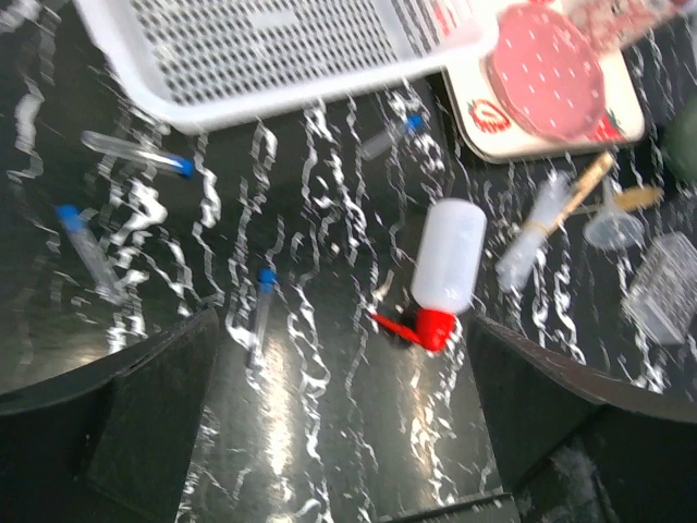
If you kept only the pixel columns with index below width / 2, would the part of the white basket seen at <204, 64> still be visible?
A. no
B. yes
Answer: B. yes
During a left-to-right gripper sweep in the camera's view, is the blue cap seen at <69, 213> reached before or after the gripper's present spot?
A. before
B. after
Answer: A. before
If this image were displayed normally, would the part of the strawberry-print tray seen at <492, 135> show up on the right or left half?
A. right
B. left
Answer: A. right
